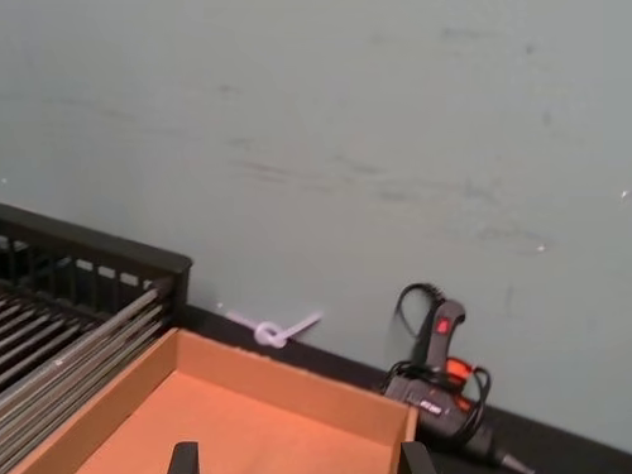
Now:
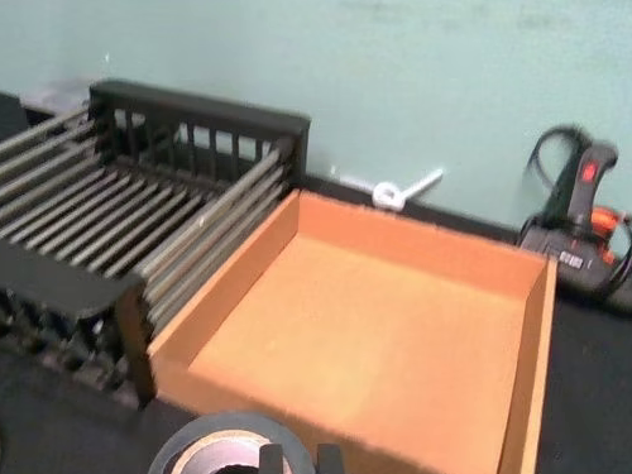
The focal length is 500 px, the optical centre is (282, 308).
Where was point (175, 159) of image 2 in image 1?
[55, 287]
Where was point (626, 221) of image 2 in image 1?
[475, 373]
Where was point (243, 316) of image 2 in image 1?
[102, 462]
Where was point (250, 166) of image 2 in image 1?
[129, 301]
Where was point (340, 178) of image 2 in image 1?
[226, 313]
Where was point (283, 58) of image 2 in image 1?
[174, 201]
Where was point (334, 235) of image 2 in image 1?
[211, 373]
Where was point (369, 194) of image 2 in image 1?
[252, 330]
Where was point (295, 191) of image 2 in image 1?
[173, 329]
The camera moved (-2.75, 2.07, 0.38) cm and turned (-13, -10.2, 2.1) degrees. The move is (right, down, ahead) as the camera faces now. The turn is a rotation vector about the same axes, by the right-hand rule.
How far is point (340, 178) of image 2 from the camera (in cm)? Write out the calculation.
Match in image 1: (226, 313)
Lens distortion: small
Corrected for the turn = (226, 313) rotated by (13, 10.2, -2.1) degrees = (313, 198)
Shift in x = 313 - 340 = -27 px
Pixels from centre = 313 - 282 = 31 px
Depth = (focal length * move right - pixels from centre * move ahead) / shift = (500 * (-2.75) - 31 * 0.38) / (-27) = (-1375 - 11.78) / (-27) = -1386.78 / (-27) = 51.4 cm
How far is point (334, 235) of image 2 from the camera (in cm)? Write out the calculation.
Match in image 1: (211, 373)
Lens distortion: small
Corrected for the turn = (211, 373) rotated by (13, 10.2, -2.1) degrees = (301, 260)
Shift in x = 301 - 334 = -33 px
Pixels from centre = 301 - 282 = 19 px
Depth = (focal length * move right - pixels from centre * move ahead) / shift = (500 * (-2.75) - 19 * 0.38) / (-33) = (-1375 - 7.22) / (-33) = -1382.22 / (-33) = 41.9 cm
